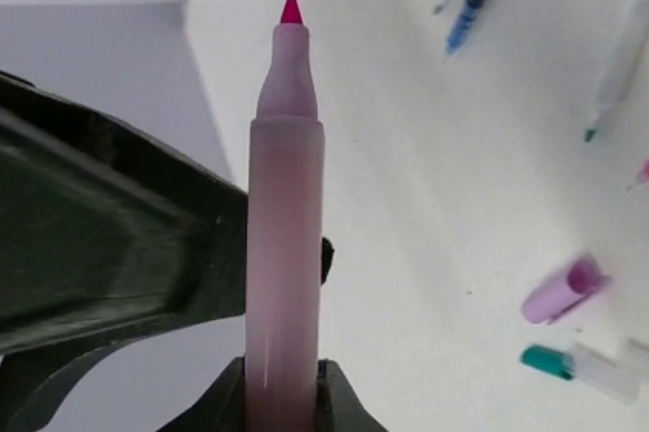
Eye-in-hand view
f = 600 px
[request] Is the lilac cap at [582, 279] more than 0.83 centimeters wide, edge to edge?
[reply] Yes
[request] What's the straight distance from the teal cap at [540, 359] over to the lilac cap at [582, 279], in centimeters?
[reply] Approximately 6.0 centimeters
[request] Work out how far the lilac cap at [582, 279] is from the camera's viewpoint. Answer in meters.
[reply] Approximately 0.297 meters
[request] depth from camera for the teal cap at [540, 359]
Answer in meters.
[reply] Approximately 0.338 meters
